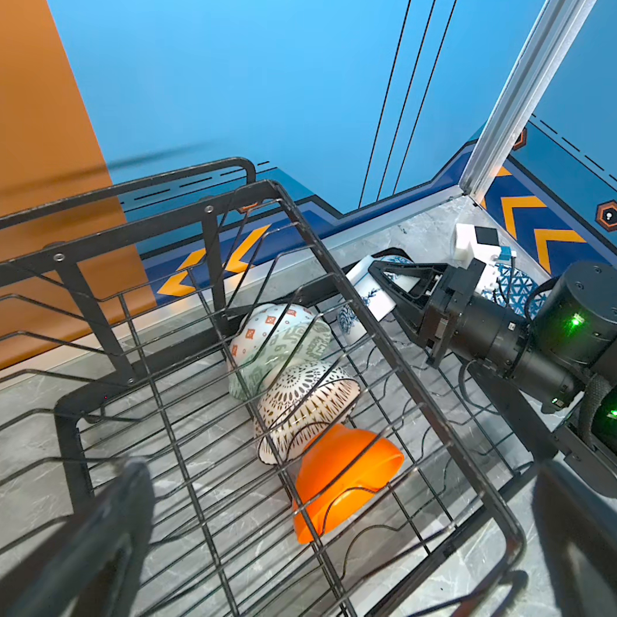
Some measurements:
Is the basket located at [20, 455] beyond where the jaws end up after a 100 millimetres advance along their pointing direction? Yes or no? yes
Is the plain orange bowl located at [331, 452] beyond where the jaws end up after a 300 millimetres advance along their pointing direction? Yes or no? no
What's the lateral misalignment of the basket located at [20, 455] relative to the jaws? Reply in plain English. 315 millimetres left, roughly.
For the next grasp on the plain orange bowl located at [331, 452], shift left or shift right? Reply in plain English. Looks like left.
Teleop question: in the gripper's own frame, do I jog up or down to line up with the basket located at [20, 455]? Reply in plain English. In gripper coordinates, pointing straight at the basket located at [20, 455] requires the gripper to move down.
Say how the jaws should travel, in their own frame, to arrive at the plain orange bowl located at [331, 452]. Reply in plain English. The gripper should go 11 millimetres left, 219 millimetres down and 185 millimetres forward.
